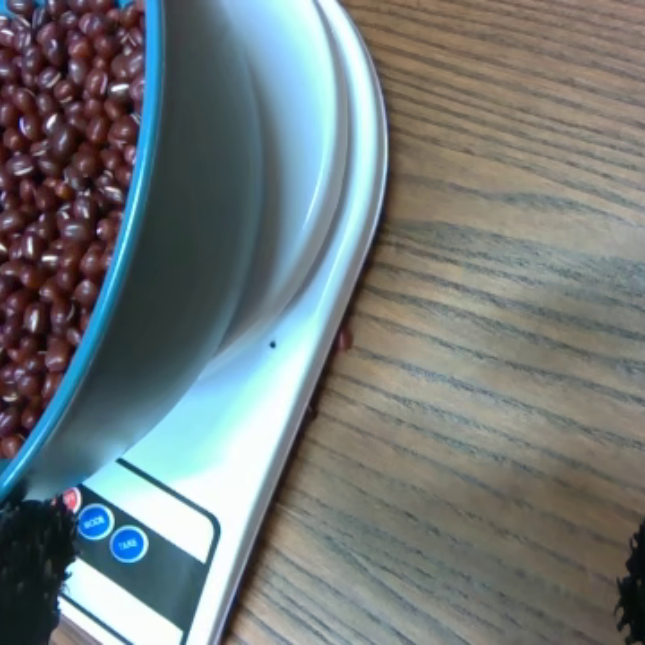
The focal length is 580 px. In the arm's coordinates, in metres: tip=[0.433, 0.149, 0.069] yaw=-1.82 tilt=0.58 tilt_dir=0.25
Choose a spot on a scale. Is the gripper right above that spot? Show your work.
Scale: pixel (169, 509)
Where the gripper would land: (438, 460)
Offset right in the image ≈ -0.077 m
Offset up in the image ≈ -0.015 m
Image right, in the arm's axes = (cos(yaw), sin(yaw)) = (cos(-1.82), sin(-1.82)) = (-0.247, -0.969)
Image up, in the arm's axes = (-sin(yaw), cos(yaw)) = (0.969, -0.247)
Move = offset right * image right + offset up * image up = -0.077 * (-0.247, -0.969) + (-0.015) * (0.969, -0.247) = (0.004, 0.078) m
Target = tip + move = (0.433, 0.149) + (0.004, 0.078) = (0.437, 0.227) m
Distance to move = sqrt(0.004^2 + 0.078^2) = 0.078 m
Lined up (within 0.02 m)? 0.078 >= 0.02, so no
